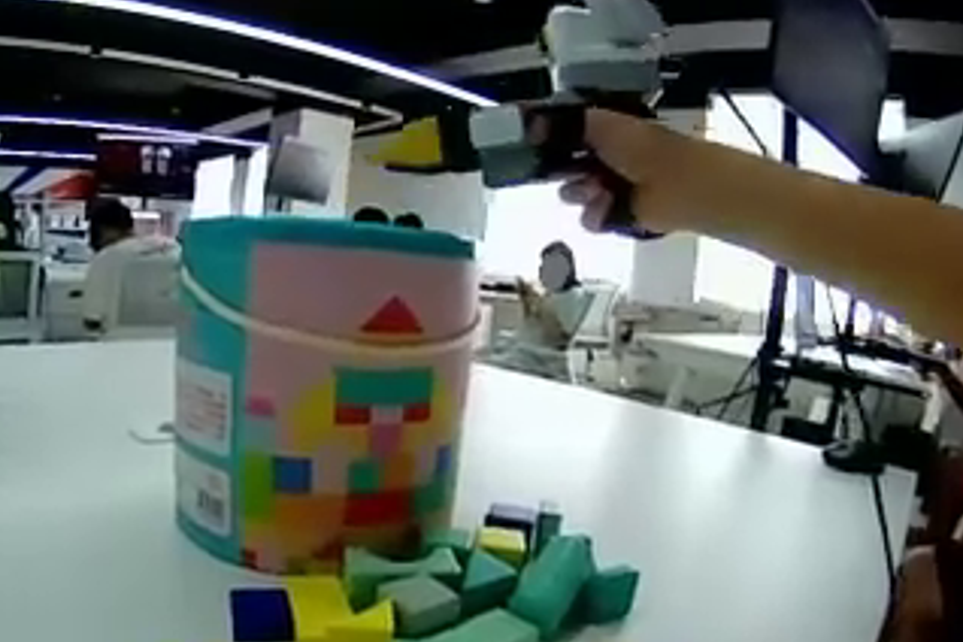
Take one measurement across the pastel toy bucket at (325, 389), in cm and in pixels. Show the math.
Real span: about 17.2 cm
Edge pixels: (178, 389), (465, 399)
Span in the image = sqrt((465 - 178)^2 + (399 - 389)^2) = 287 px
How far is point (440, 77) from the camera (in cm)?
525.5
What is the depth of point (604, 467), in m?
0.618
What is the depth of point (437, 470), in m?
0.383
